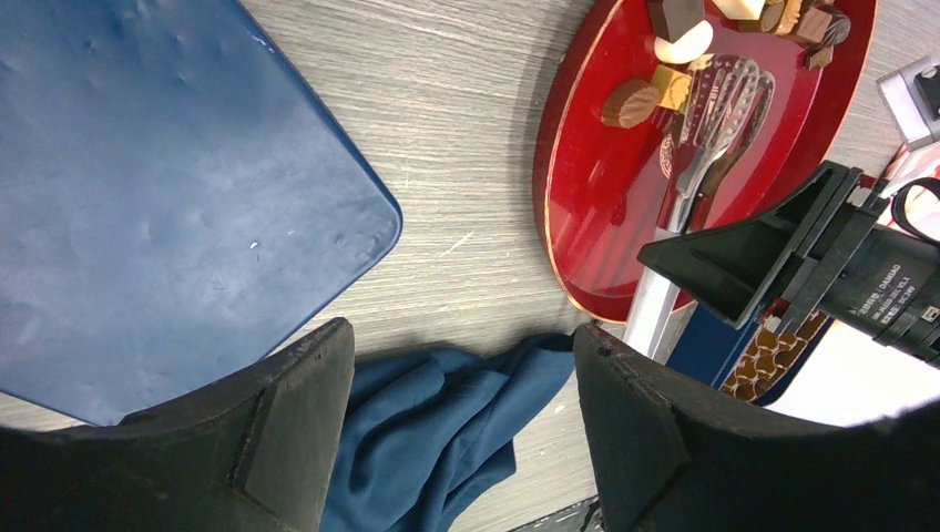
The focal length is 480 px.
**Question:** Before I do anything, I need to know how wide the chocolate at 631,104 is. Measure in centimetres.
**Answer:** 2.6 cm.

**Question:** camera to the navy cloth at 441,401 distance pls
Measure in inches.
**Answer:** 12.6 in.

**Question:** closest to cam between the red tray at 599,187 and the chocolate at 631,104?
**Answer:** The chocolate.

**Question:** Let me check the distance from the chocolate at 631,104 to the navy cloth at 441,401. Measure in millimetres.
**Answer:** 223 mm.

